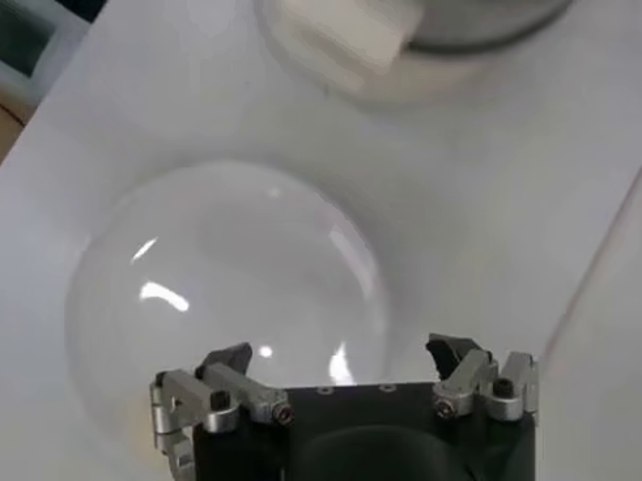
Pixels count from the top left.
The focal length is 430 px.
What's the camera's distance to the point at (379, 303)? 45.7 centimetres
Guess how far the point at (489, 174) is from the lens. 49.2 centimetres
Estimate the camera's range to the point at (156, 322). 42.4 centimetres
